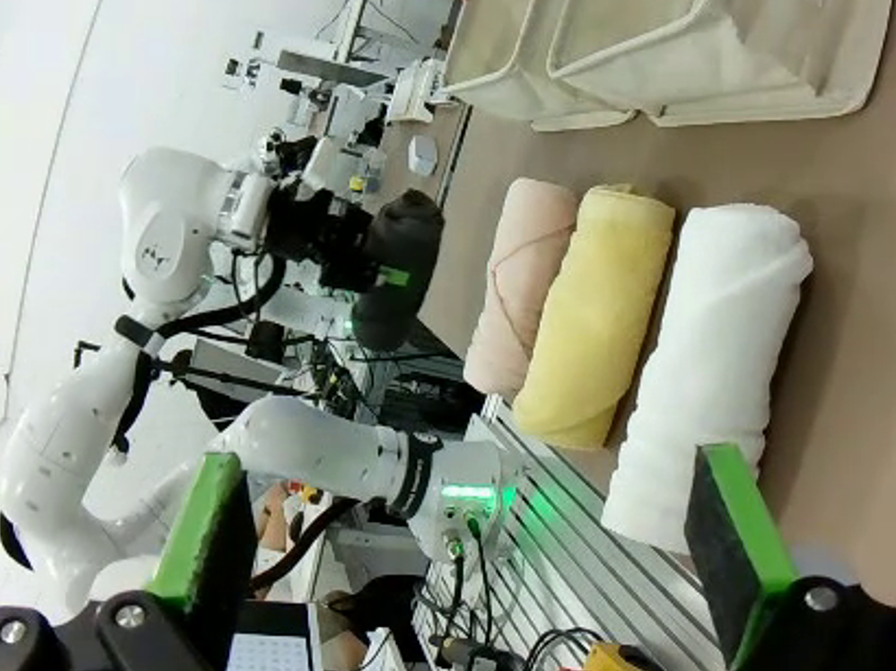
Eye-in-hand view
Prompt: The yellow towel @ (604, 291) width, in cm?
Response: about 8.3 centimetres

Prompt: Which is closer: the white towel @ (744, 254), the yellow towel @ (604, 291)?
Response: the white towel

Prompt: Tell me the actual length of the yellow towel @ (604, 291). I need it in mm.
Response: about 207 millimetres

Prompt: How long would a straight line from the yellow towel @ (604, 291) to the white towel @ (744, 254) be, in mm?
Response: about 183 millimetres

